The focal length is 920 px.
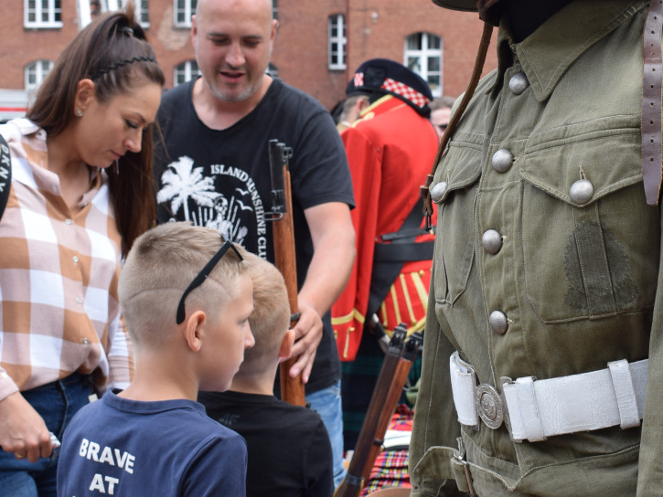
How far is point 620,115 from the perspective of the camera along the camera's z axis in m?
1.50

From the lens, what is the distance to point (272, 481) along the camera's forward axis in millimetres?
2423

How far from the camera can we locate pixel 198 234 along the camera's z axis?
7.02 feet

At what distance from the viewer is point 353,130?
4.36 m

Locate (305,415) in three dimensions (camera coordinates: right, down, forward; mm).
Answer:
(-70, 455, 2528)

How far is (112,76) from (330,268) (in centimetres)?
95

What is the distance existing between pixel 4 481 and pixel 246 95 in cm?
145

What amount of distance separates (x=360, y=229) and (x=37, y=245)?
212cm

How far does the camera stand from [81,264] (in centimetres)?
256

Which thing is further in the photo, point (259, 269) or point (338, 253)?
point (338, 253)

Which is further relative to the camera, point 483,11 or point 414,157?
point 414,157

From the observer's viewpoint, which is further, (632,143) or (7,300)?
(7,300)

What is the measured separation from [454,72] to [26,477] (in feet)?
94.1

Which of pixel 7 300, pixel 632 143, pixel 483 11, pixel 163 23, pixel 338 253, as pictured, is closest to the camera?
pixel 632 143

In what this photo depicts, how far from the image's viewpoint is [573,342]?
155 centimetres

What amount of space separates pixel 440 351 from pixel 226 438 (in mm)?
486

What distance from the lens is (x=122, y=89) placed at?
2.56 meters

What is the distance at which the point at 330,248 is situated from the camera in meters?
3.06

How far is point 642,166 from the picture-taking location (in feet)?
4.76

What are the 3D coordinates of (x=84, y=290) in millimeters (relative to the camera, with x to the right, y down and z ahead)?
(-692, 119, 2578)

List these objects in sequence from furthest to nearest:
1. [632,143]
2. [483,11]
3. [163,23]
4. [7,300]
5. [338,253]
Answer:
[163,23] > [338,253] > [7,300] > [483,11] > [632,143]

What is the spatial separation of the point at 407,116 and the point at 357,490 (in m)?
1.89

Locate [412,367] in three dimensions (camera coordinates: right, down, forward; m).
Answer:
(0.40, 0.58, 4.53)
